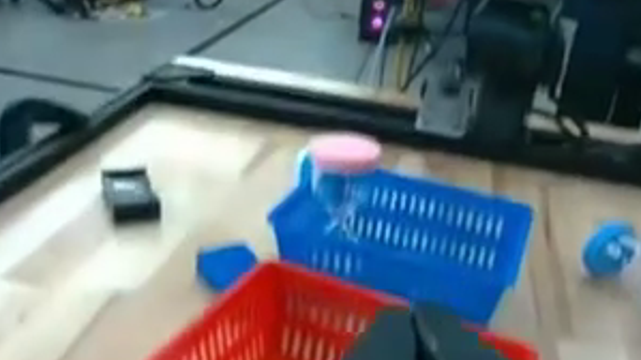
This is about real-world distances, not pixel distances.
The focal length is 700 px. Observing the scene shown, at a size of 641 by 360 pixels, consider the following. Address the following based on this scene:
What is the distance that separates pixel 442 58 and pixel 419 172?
0.502ft

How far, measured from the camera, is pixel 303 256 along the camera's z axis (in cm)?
42.0

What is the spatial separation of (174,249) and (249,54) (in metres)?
3.47

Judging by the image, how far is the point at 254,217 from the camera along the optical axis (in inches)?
21.17

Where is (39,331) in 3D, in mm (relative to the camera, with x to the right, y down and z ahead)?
(-159, 86, 396)

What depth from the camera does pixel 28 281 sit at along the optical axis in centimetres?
43.8

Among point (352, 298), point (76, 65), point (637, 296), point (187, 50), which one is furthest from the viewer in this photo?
point (187, 50)

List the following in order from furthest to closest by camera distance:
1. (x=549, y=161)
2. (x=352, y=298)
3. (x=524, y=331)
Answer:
(x=549, y=161) > (x=524, y=331) > (x=352, y=298)

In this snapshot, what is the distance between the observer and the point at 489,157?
0.69 m

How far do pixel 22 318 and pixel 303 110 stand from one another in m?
0.39

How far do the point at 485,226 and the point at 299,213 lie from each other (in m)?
0.14

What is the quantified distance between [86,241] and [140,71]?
3125 millimetres

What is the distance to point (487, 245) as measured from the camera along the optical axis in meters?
0.49

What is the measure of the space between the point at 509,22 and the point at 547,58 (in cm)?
5.1

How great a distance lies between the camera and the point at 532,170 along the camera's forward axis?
26.59 inches

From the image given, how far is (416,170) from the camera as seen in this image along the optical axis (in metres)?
0.65

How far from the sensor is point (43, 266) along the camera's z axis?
454mm

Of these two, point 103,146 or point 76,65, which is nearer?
point 103,146

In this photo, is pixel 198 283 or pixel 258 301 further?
pixel 198 283

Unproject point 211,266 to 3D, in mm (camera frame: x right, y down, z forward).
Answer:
(-70, 56, 450)

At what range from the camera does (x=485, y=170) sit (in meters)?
0.67

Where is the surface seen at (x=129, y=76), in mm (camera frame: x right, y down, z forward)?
(-914, -497, 3396)

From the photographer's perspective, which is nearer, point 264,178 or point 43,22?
point 264,178
